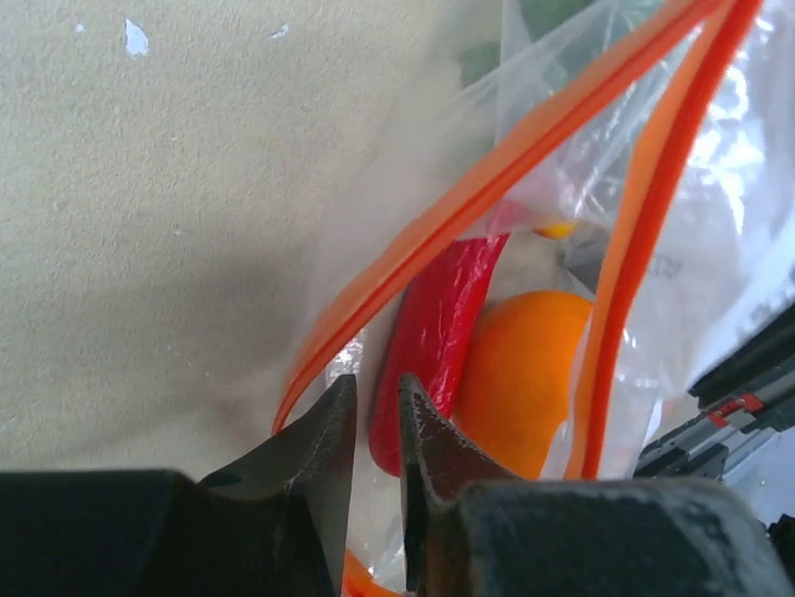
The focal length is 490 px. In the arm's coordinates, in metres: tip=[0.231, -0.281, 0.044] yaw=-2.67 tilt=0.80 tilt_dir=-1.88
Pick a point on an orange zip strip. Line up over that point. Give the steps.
Orange zip strip: at (365, 297)
Where the gripper would land: (335, 356)
Error right in the image ≈ 0.014 m
Error up in the image ≈ 0.019 m
Image right, in the arm's axes = (cos(yaw), sin(yaw)) = (cos(-2.67), sin(-2.67)) = (-0.891, -0.454)
Image up, in the arm's axes = (-sin(yaw), cos(yaw)) = (0.454, -0.891)
Move = error right × image right + error up × image up = 0.014 × (-0.891, -0.454) + 0.019 × (0.454, -0.891) = (-0.004, -0.023) m
Target = tip + move = (0.231, -0.281) + (-0.004, -0.023) = (0.227, -0.304) m
Distance to move = √((-0.004)² + (-0.023)²) = 0.023 m
Lined up already (within 0.02 m)? 0.023 ≥ 0.02, so no
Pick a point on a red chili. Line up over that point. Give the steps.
Red chili: at (445, 297)
Where the gripper would land: (335, 356)
Error right in the image ≈ 0.041 m
Error up in the image ≈ 0.017 m
Image right, in the arm's axes = (cos(yaw), sin(yaw)) = (cos(-2.67), sin(-2.67)) = (-0.891, -0.454)
Image up, in the arm's axes = (-sin(yaw), cos(yaw)) = (0.454, -0.891)
Move = error right × image right + error up × image up = 0.041 × (-0.891, -0.454) + 0.017 × (0.454, -0.891) = (-0.029, -0.034) m
Target = tip + move = (0.231, -0.281) + (-0.029, -0.034) = (0.202, -0.315) m
Distance to move = √((-0.029)² + (-0.034)²) = 0.045 m
Lined up already (within 0.02 m)? 0.045 ≥ 0.02, so no
